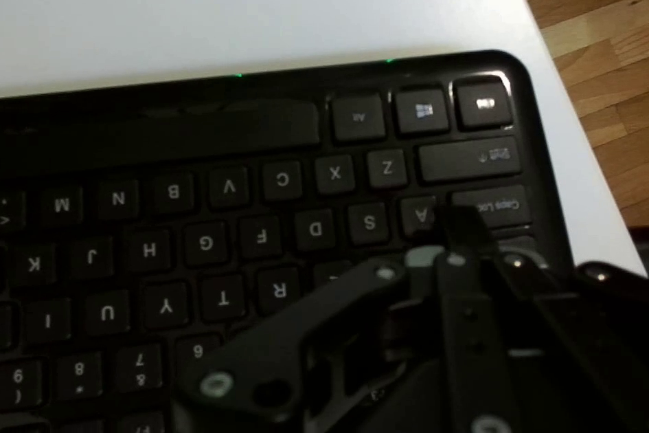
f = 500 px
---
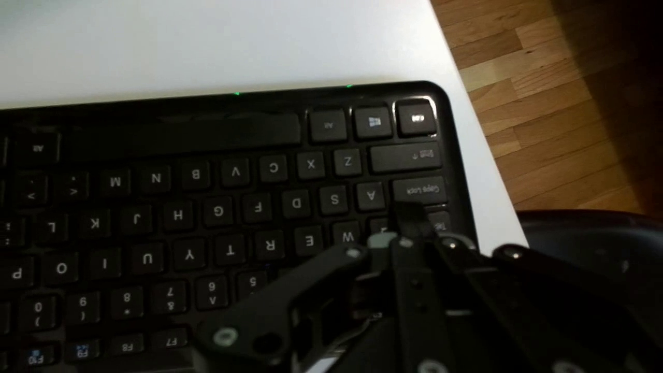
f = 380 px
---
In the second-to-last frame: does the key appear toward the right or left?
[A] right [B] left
B

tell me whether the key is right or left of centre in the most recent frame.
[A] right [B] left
B

